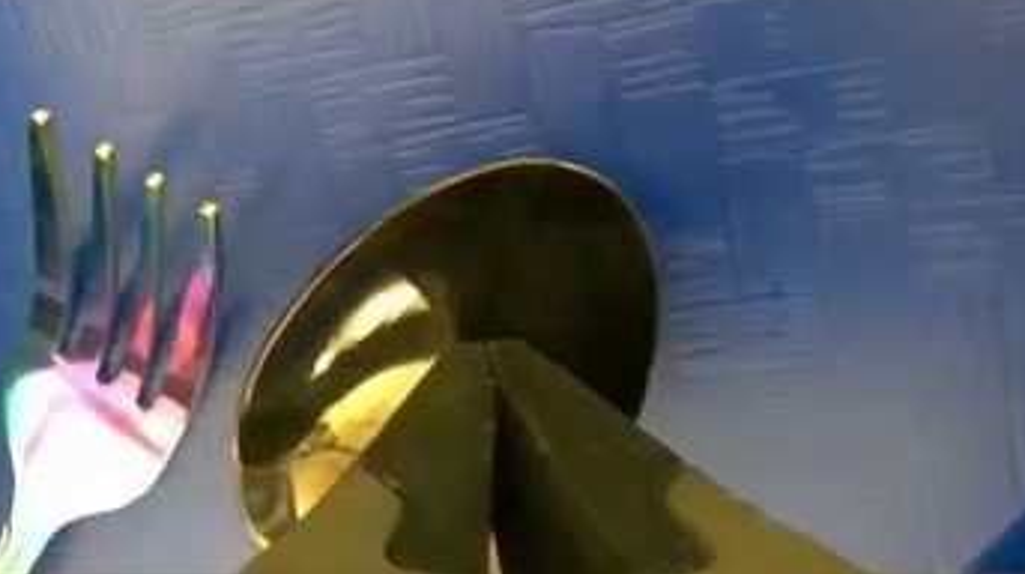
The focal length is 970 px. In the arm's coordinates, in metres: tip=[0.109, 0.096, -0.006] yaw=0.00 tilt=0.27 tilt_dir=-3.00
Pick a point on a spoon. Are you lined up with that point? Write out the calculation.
Spoon: pixel (455, 318)
Spot straight below the gripper: (482, 376)
Error right in the image ≈ -0.003 m
Error up in the image ≈ 0.009 m
Image right, in the arm's axes = (cos(yaw), sin(yaw)) = (cos(0.00), sin(0.00)) = (1.000, 0.000)
Image up, in the arm's axes = (-sin(yaw), cos(yaw)) = (0.000, 1.000)
Move = error right × image right + error up × image up = -0.003 × (1.000, 0.000) + 0.009 × (0.000, 1.000) = (-0.003, 0.009) m
Target = tip + move = (0.109, 0.096) + (-0.003, 0.009) = (0.106, 0.105) m
Distance to move = √((-0.003)² + 0.009²) = 0.009 m
Lined up (within 0.02 m)? 0.009 < 0.02, so yes
